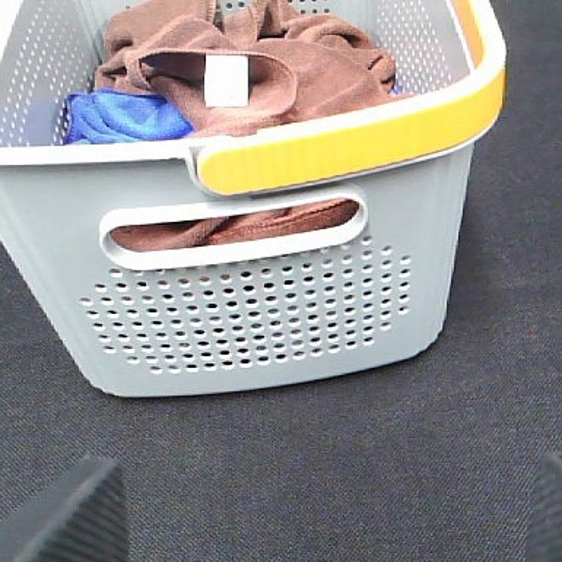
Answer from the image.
Q: If the gripper is at the image centre, which way, left or right, must it move in the image to get away from the blue cloth seen at [124, 121]? Return JSON.
A: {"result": "right"}
Q: Moving the blue cloth seen at [124, 121] away from the photo's centre by pushing: which side is the pusher on, left or right? Return JSON.
A: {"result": "right"}
